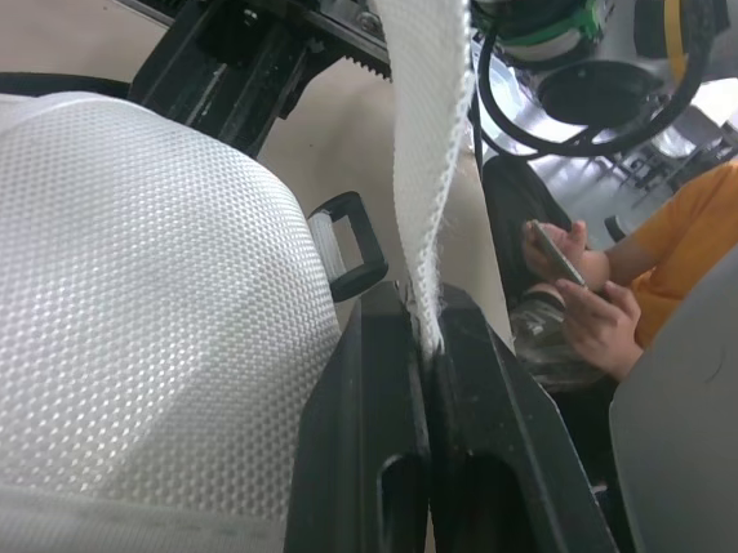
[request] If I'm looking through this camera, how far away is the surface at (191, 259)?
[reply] Along the camera's viewing axis, the surface at (191, 259) is 3.6 inches out.
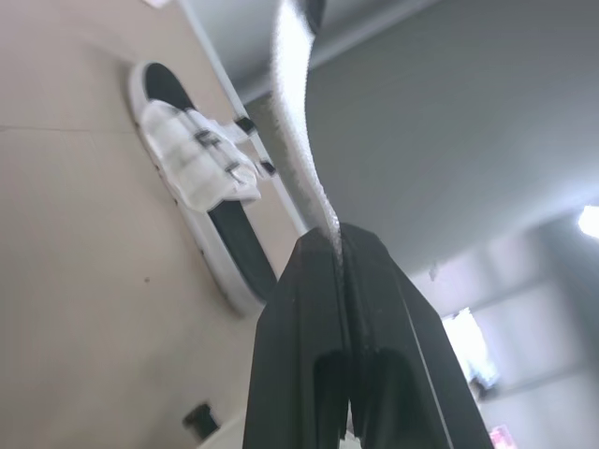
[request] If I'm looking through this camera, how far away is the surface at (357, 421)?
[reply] Along the camera's viewing axis, the surface at (357, 421) is 2.6 inches out.
